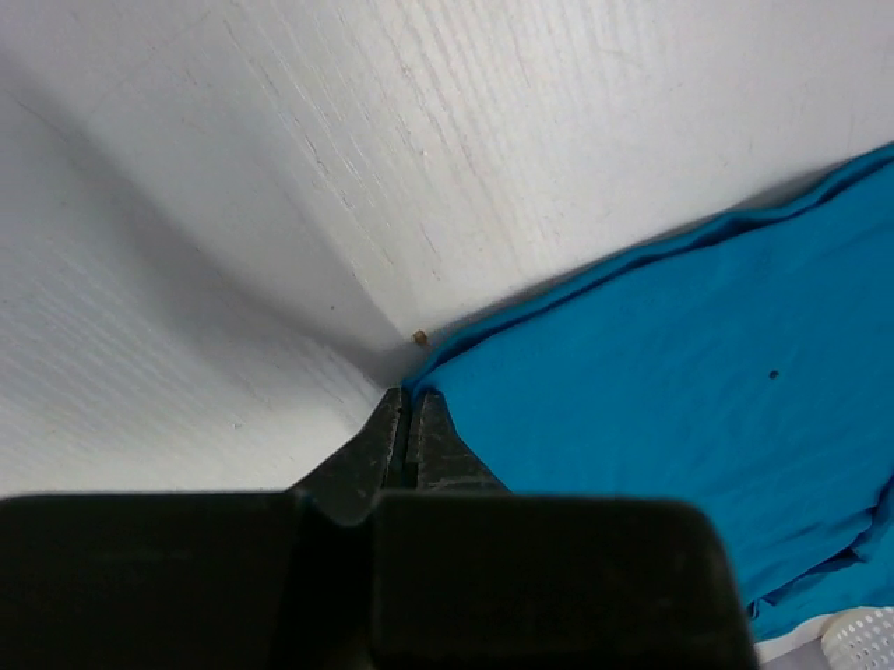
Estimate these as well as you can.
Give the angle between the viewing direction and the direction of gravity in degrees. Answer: around 45°
